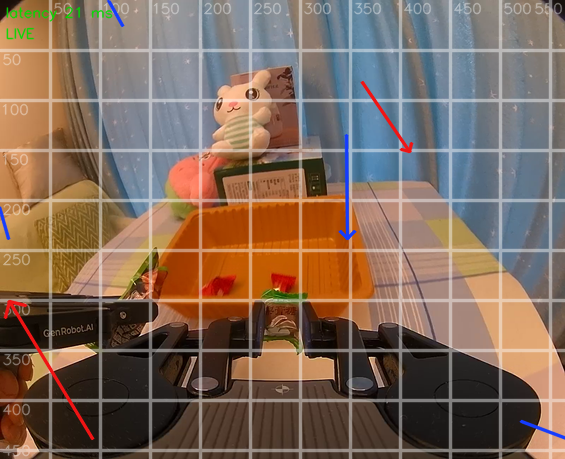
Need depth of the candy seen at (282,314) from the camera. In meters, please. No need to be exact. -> 0.13
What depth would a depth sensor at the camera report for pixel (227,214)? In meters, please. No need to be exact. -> 0.43
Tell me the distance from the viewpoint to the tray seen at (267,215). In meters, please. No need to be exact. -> 0.43
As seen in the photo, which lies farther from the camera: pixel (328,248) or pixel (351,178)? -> pixel (351,178)
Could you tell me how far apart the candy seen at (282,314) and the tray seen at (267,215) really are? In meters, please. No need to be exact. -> 0.31
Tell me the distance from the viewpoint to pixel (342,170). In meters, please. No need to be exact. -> 0.70
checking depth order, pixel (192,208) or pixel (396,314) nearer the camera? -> pixel (396,314)
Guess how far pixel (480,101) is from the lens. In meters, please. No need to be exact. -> 0.48
